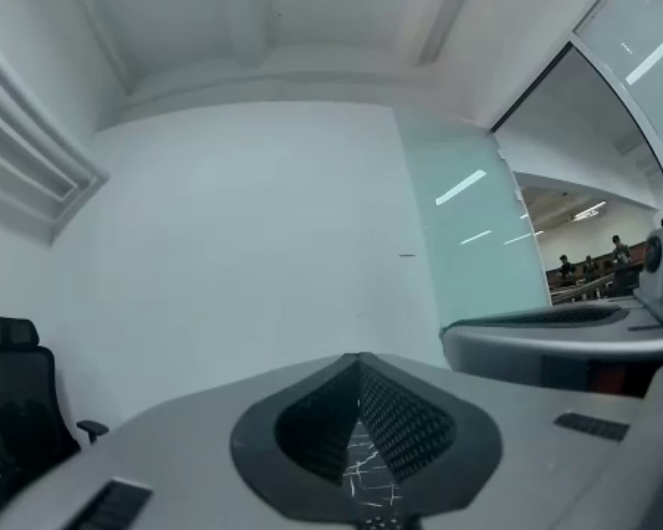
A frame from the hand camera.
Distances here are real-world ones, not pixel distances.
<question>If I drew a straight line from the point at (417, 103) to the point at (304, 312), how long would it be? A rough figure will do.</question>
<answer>205 cm.</answer>
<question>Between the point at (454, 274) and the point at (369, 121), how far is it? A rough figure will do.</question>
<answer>114 cm.</answer>
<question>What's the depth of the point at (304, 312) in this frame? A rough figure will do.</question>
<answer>103 cm.</answer>
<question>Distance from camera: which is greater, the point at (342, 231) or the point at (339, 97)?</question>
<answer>The point at (339, 97).</answer>
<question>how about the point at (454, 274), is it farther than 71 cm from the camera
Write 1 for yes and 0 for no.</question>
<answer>1</answer>
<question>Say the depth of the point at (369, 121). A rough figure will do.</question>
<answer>132 cm.</answer>
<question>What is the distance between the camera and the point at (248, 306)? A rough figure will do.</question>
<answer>102 cm.</answer>
